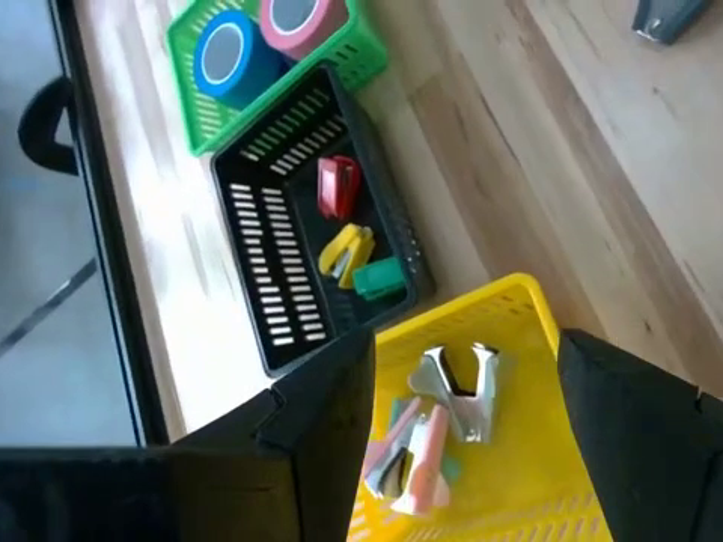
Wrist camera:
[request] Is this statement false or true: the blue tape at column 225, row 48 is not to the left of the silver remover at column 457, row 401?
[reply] false
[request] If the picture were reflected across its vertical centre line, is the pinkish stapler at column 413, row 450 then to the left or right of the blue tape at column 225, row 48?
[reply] left
